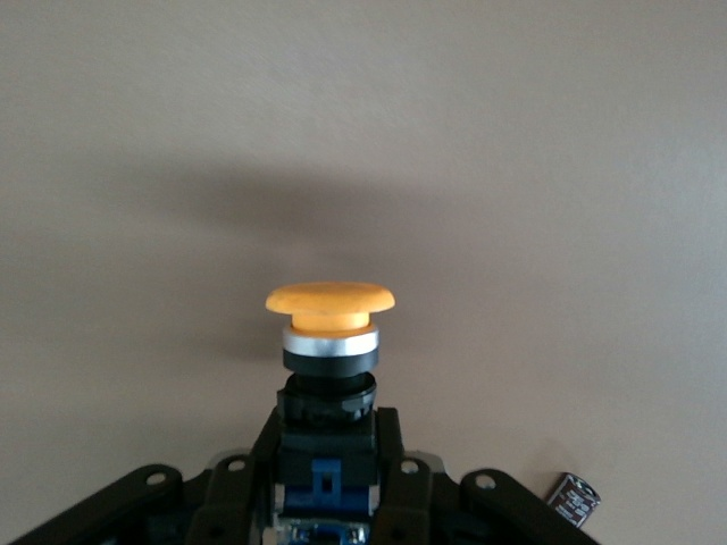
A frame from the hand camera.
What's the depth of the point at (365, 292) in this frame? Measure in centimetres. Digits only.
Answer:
13.9
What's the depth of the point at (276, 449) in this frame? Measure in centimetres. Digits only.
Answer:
13.1
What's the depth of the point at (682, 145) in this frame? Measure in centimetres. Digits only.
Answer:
30.1
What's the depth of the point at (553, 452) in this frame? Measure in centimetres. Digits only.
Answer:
36.3
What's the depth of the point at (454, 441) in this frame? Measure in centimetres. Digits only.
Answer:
34.4
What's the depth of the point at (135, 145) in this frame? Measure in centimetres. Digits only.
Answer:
25.1
